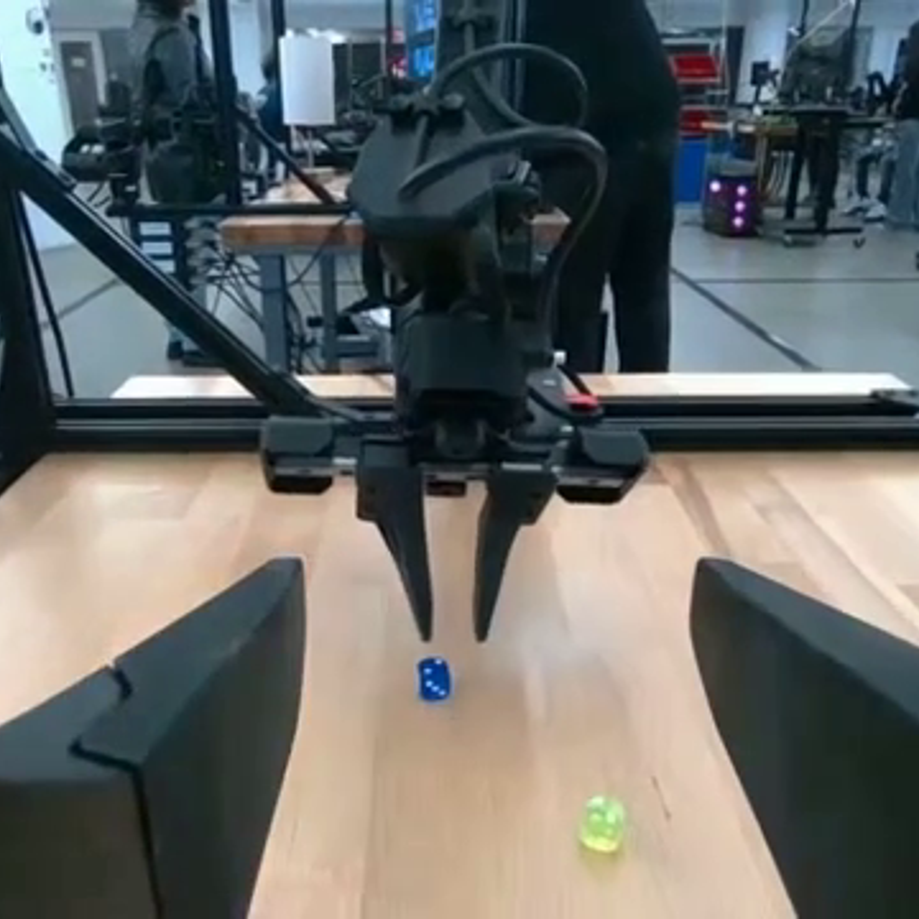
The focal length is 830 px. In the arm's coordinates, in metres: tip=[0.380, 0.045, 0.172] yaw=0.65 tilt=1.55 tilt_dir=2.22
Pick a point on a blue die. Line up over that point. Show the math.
Blue die: pixel (430, 672)
Spot straight below the gripper: below the picture
Gap right in the picture ≈ -0.015 m
Gap up in the picture ≈ 0.220 m
Picture right, in the arm's axes = (cos(yaw), sin(yaw)) = (cos(0.65), sin(0.65)) = (0.796, 0.605)
Picture up, in the arm's axes = (-sin(yaw), cos(yaw)) = (-0.605, 0.796)
Move = gap right × picture right + gap up × picture up = -0.015 × (0.796, 0.605) + 0.220 × (-0.605, 0.796) = (-0.145, 0.166) m
Target = tip + move = (0.380, 0.045) + (-0.145, 0.166) = (0.235, 0.211) m
Length of the move = √((-0.145)² + 0.166²) = 0.220 m
Lined up before the move (within 0.02 m)? 0.220 ≥ 0.02, so no
